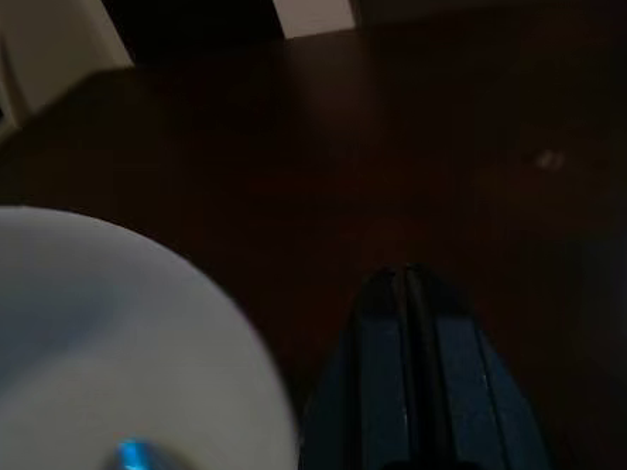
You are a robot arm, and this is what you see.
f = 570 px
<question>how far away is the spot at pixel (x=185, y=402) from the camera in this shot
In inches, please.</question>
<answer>I'd say 6.0 inches.</answer>
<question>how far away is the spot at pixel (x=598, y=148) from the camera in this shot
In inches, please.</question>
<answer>I'd say 12.3 inches.</answer>
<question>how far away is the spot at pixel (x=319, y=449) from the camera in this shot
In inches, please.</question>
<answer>I'd say 2.7 inches.</answer>
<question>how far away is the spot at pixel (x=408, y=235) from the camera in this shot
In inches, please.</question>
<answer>I'd say 12.2 inches.</answer>
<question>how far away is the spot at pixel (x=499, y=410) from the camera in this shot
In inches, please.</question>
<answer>I'd say 2.8 inches.</answer>
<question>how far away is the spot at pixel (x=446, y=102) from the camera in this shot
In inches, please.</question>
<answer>I'd say 15.9 inches.</answer>
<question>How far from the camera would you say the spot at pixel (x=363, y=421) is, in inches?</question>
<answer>Its depth is about 2.8 inches.</answer>
